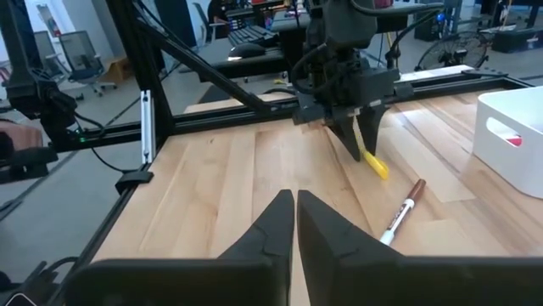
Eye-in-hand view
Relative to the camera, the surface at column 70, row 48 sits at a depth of 380 cm.
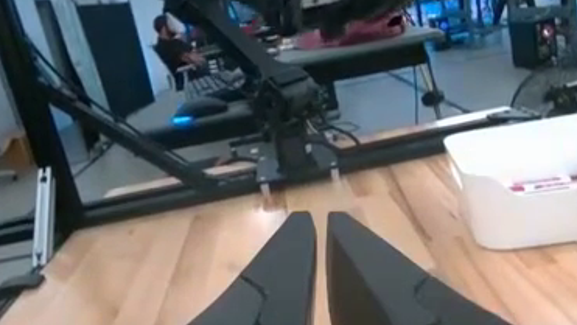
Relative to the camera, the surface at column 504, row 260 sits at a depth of 47 cm.
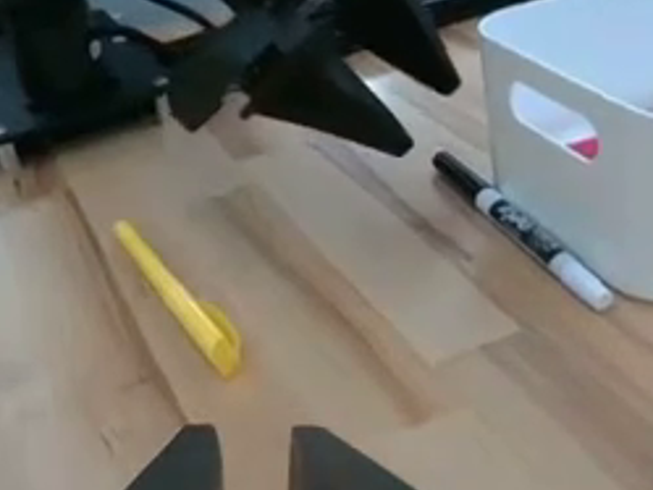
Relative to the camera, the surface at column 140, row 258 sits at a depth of 40 cm.
